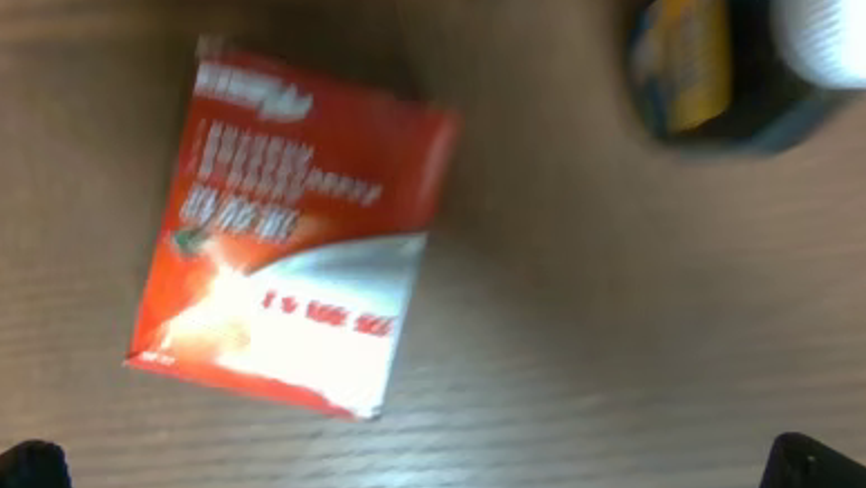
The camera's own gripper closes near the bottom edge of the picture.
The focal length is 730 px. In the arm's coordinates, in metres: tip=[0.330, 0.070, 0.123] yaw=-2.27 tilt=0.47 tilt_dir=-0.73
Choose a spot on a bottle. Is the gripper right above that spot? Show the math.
Bottle: pixel (784, 27)
Going straight down, the gripper lands at: (389, 348)
Offset right in the image ≈ 0.075 m
Offset up in the image ≈ 0.071 m
Image right, in the arm's axes = (cos(yaw), sin(yaw)) = (cos(-2.27), sin(-2.27)) = (-0.644, -0.765)
Image up, in the arm's axes = (-sin(yaw), cos(yaw)) = (0.765, -0.644)
Move = offset right × image right + offset up × image up = 0.075 × (-0.644, -0.765) + 0.071 × (0.765, -0.644) = (0.006, -0.103) m
Goal = tip + move = (0.330, 0.070) + (0.006, -0.103) = (0.336, -0.033) m
Distance to move = √(0.006² + (-0.103)²) = 0.103 m
Lined up (within 0.02 m)? 0.103 ≥ 0.02, so no
